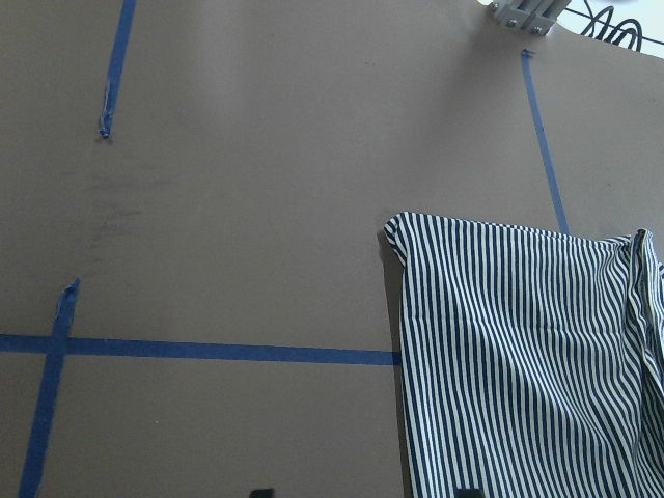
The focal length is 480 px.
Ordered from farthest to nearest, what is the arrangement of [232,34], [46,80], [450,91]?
[450,91] > [232,34] > [46,80]

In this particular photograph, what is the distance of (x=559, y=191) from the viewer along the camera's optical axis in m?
0.462

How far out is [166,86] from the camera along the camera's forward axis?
1.240 ft

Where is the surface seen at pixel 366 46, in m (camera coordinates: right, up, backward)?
(0.033, 0.197, -0.462)

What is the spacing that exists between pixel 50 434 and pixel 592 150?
20.82 inches

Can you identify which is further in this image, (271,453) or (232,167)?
(232,167)

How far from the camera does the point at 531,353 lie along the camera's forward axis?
1.234ft

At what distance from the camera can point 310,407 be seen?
12.38 inches

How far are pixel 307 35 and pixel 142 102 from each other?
0.168 m

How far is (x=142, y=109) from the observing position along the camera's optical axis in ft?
1.193

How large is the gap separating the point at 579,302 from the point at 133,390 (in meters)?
0.353

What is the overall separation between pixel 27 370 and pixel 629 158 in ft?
1.875

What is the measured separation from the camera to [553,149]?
482 millimetres

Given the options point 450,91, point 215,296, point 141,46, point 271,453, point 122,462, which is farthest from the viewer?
point 450,91

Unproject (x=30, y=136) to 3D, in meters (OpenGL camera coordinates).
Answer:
(-0.207, 0.079, -0.330)

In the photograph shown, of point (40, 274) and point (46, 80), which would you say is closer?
point (40, 274)

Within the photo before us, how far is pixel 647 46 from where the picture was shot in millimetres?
676

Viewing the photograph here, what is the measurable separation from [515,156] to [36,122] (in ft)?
1.319

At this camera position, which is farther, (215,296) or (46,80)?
(46,80)

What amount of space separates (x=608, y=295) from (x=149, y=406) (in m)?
0.380

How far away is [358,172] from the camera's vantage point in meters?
0.401

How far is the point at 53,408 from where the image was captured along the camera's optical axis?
0.272 metres

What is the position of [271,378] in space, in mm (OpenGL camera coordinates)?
(-40, -82, -314)
